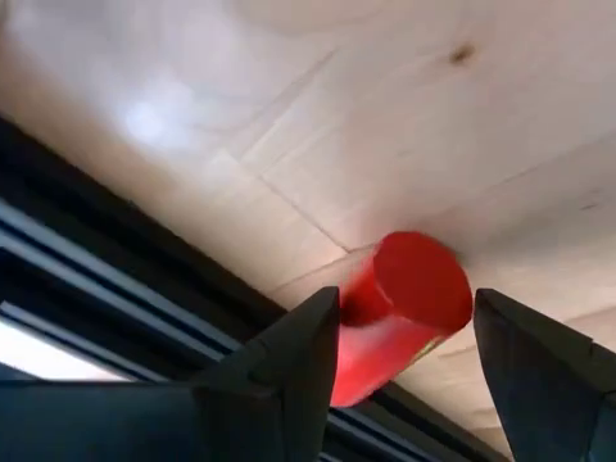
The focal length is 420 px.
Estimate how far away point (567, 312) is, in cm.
13.0
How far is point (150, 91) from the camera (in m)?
0.09
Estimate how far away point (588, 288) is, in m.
0.12
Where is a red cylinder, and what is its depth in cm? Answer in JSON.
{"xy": [403, 298], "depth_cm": 10.0}
